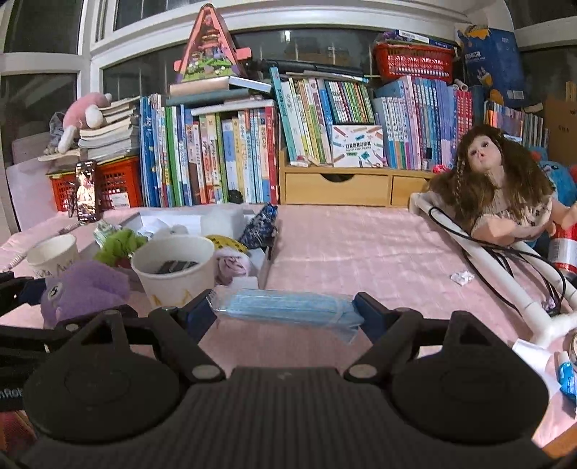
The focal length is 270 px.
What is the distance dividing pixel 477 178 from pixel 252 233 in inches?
14.36

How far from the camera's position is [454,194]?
0.384 metres

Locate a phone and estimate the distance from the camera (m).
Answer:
(87, 191), 0.546 m

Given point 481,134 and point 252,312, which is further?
point 481,134

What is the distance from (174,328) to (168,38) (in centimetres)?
91.5

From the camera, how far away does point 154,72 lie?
0.770m

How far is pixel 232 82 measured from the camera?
541 mm

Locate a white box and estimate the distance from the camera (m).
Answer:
[265,259], 0.330 m

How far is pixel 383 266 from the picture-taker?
0.347m

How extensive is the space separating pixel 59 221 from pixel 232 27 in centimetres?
75.4

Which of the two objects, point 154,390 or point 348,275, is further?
point 348,275

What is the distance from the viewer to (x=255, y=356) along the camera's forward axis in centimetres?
21.8

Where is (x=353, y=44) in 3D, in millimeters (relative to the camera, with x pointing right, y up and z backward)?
(213, 585, -682)

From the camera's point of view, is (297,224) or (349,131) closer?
(297,224)

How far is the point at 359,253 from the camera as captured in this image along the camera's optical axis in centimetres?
38.2

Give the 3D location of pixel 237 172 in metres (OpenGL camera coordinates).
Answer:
(-0.117, 0.141, -0.637)

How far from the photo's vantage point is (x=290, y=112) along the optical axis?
0.581 m

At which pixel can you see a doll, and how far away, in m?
(497, 188), 0.310 m

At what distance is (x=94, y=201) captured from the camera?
551mm

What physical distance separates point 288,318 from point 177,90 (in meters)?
0.643
